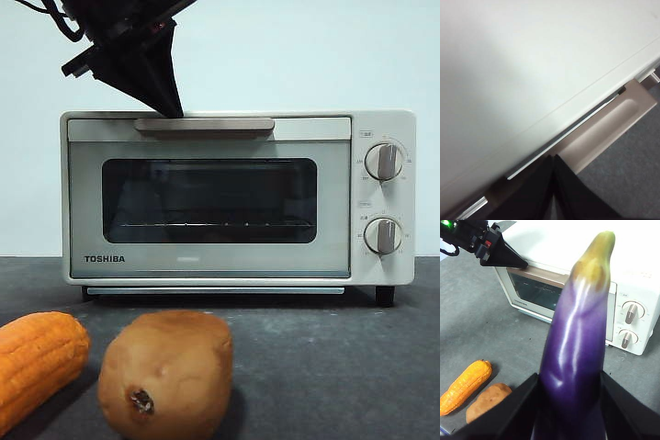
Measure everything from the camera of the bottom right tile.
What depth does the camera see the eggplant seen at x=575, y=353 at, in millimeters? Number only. 102
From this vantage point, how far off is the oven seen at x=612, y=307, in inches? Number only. 14.0
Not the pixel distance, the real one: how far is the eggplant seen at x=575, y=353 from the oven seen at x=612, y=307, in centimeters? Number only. 27.7
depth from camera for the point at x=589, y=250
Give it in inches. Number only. 4.8
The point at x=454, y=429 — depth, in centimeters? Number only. 42.2
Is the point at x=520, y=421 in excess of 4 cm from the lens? yes
